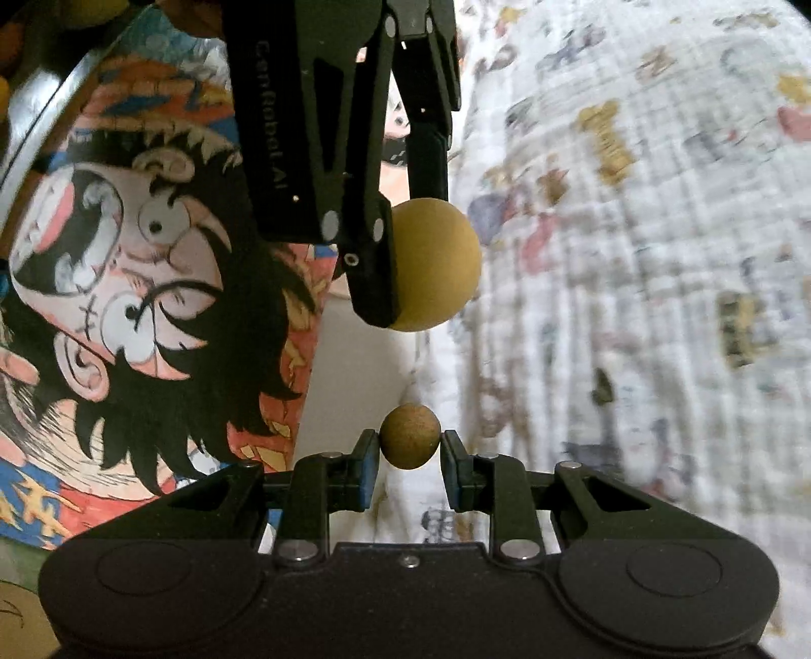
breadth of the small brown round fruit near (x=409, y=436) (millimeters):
28
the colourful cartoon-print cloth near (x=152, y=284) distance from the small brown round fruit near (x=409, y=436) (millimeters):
140
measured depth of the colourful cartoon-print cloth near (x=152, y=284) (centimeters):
15.0
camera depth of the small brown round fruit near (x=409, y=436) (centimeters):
15.0
